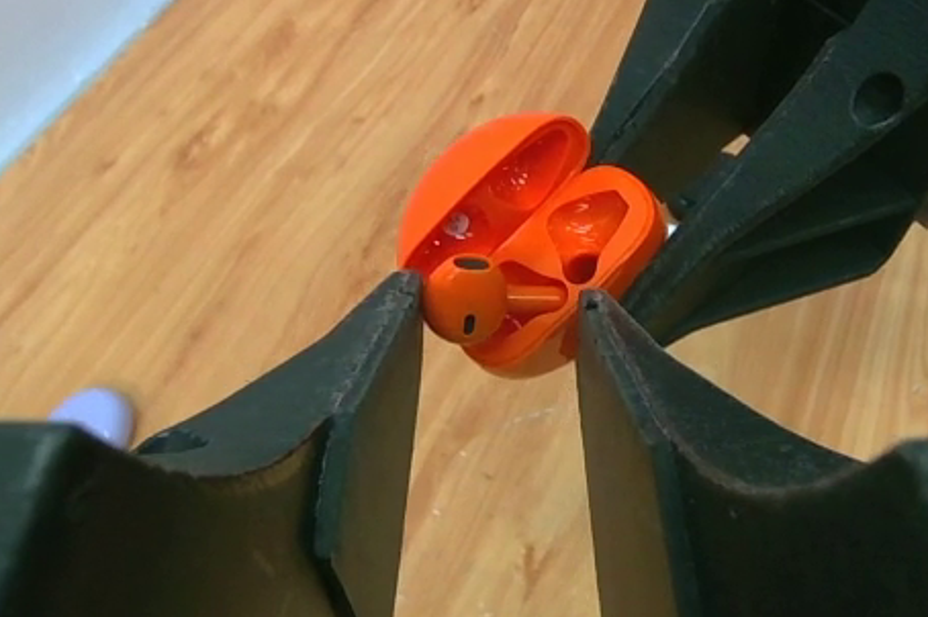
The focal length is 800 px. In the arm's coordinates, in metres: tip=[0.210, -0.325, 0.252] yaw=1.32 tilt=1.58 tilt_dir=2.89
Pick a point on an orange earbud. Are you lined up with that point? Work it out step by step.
Orange earbud: pixel (473, 299)
Where the gripper would land if lowered vertically: (497, 298)
Gap right in the image ≈ -0.003 m
Gap up in the image ≈ -0.004 m
Image right, in the arm's axes = (cos(yaw), sin(yaw)) = (cos(1.32), sin(1.32)) = (0.248, 0.969)
Image up, in the arm's axes = (-sin(yaw), cos(yaw)) = (-0.969, 0.248)
Move = gap right × image right + gap up × image up = -0.003 × (0.248, 0.969) + (-0.004) × (-0.969, 0.248) = (0.003, -0.004) m
Goal = tip + move = (0.210, -0.325) + (0.003, -0.004) = (0.213, -0.329) m
Distance to move = √(0.003² + (-0.004)²) = 0.005 m
Lined up (within 0.02 m)? 0.005 < 0.02, so yes
